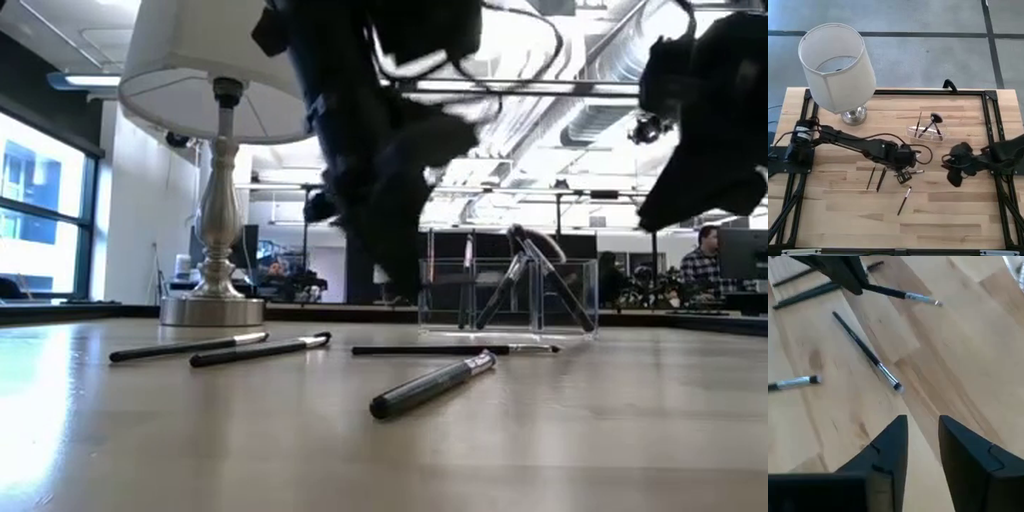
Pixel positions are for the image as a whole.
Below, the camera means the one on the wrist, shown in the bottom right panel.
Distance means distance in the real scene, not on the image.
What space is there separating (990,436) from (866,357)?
0.478 ft

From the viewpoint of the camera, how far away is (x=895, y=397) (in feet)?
0.73

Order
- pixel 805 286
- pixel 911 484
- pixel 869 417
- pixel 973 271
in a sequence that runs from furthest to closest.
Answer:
pixel 805 286
pixel 973 271
pixel 869 417
pixel 911 484

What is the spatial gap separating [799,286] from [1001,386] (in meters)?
0.30

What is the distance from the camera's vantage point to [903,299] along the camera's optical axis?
26.5 cm

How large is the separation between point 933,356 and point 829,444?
132mm

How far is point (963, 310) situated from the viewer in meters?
0.24

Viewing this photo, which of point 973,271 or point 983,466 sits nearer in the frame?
point 983,466

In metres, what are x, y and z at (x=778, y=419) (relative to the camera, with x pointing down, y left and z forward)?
(0.038, 0.126, 0.252)

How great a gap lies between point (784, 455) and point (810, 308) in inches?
7.30

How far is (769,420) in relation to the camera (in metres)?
0.26

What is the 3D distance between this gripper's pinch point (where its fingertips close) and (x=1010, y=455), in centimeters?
4.6

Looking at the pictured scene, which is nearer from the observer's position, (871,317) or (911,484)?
(911,484)

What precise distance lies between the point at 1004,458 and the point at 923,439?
0.452ft

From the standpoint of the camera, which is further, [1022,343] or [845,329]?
[845,329]

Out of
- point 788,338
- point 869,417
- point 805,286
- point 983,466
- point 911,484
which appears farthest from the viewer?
point 805,286

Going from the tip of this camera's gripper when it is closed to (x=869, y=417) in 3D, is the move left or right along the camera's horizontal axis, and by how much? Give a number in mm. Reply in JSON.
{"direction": "left", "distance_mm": 39}

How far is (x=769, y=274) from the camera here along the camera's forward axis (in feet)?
1.19

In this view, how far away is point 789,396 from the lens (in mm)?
260

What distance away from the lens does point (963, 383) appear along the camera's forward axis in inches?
8.20

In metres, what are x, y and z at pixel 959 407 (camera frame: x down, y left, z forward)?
(0.020, -0.056, 0.201)

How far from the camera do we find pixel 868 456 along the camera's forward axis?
66mm

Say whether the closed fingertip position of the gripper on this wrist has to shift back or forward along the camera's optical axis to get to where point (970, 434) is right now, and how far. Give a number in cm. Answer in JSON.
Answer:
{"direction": "back", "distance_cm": 2.6}

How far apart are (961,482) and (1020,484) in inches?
1.31

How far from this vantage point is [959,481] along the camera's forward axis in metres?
0.08

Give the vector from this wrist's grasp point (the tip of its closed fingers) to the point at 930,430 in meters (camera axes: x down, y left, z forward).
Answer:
(0.022, -0.015, 0.092)

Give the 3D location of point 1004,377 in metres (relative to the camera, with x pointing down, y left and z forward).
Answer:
(-0.005, -0.096, 0.199)
